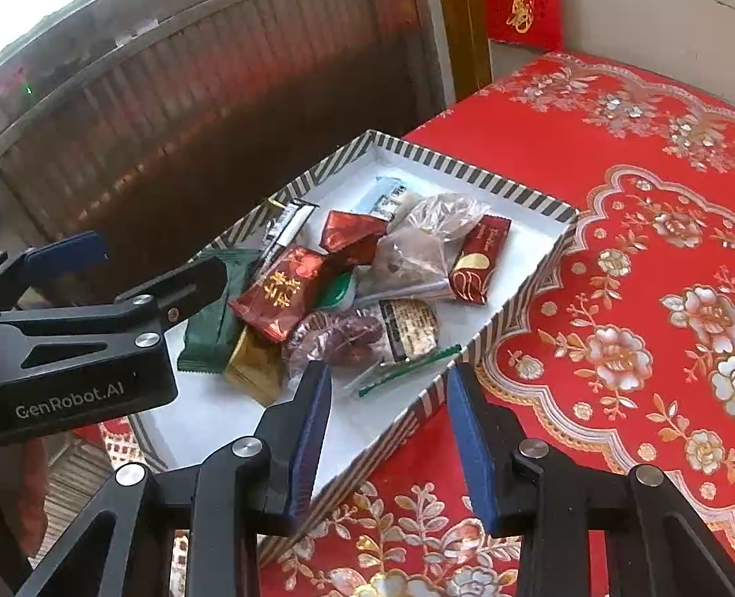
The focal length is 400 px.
Please give distance of the surface at (93, 191) from the surface at (479, 214). Measure in centimetres.
Answer:
About 46.2 centimetres
am i right that the surface at (490, 276) is further from camera than the surface at (523, 152)
(yes/no)
Answer:
No
So how far is the surface at (425, 242) from the surface at (76, 375) in centimetres?
Answer:
About 20.8 centimetres
Let me know whether the surface at (303, 18) is farther from the camera than 100 centimetres. (yes/no)
Answer:
No
How far is the surface at (303, 18) away from the surface at (490, 276) in centimetres?
Answer:
About 47.4 centimetres
